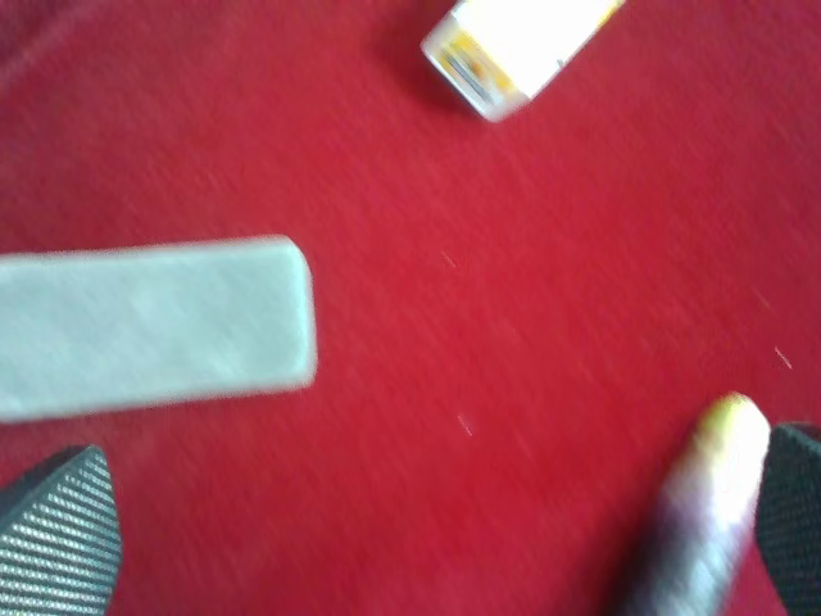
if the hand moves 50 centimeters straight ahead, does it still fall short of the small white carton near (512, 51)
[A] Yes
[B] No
B

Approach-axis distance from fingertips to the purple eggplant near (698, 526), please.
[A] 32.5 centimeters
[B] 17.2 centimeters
B

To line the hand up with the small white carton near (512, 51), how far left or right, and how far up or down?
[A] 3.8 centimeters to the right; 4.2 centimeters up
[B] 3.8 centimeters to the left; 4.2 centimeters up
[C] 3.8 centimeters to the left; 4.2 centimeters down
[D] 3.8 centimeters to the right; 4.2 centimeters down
A

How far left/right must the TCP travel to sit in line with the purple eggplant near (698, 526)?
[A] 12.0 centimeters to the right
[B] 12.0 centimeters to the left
A

